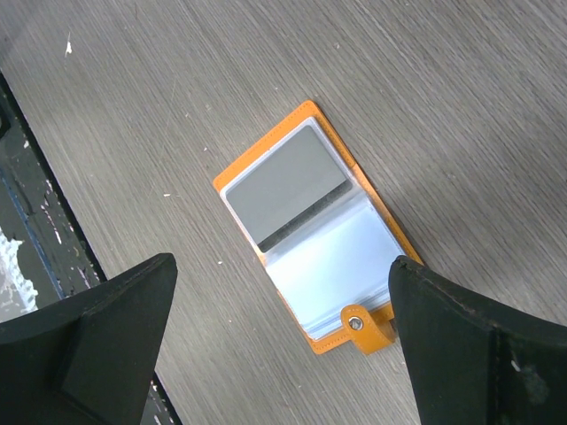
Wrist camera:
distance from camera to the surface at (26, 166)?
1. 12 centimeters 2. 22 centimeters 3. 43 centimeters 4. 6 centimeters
3
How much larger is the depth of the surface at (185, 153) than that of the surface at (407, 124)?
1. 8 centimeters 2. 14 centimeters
1
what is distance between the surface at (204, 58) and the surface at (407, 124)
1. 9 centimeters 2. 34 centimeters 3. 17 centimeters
3
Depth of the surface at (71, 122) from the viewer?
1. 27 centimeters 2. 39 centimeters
2
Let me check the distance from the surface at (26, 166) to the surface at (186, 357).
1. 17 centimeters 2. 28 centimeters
2
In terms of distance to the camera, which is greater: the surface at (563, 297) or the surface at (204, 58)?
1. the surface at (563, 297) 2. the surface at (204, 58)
2
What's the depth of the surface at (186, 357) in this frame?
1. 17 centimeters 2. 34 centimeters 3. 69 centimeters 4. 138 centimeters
2
